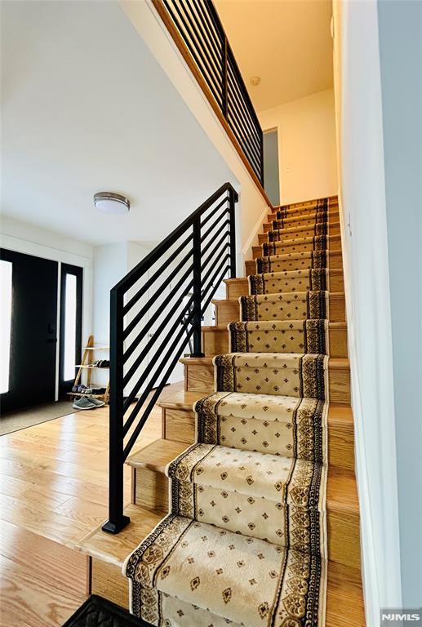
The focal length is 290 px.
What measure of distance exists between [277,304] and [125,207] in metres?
1.96

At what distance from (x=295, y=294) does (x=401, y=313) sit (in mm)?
1746

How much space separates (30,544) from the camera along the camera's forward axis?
1407 mm

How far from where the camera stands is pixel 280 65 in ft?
14.1

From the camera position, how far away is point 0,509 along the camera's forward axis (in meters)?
1.68

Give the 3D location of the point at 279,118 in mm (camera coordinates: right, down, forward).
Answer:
(1161, -3297, 4977)

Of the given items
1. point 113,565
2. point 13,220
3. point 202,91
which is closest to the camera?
point 113,565

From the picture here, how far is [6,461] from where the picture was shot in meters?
2.25

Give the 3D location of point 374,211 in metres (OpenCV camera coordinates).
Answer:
(0.29, -0.18, 0.53)

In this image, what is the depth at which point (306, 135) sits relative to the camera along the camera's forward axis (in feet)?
15.5

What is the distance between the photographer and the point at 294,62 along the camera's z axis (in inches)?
167

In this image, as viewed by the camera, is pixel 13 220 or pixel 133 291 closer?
pixel 13 220

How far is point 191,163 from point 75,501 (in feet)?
8.28

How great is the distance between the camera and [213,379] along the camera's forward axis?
5.92 feet

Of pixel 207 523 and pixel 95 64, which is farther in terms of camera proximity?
pixel 95 64

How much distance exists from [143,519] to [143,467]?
0.63ft

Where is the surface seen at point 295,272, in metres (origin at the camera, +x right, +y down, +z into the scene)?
(0.69, -0.33, 2.38)

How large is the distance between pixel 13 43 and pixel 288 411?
213 cm

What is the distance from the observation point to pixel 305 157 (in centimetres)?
472

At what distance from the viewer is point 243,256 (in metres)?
2.90

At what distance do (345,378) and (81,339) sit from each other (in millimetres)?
4085

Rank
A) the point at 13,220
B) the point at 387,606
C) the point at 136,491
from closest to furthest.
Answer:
1. the point at 387,606
2. the point at 136,491
3. the point at 13,220

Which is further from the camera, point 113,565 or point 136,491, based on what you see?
point 136,491
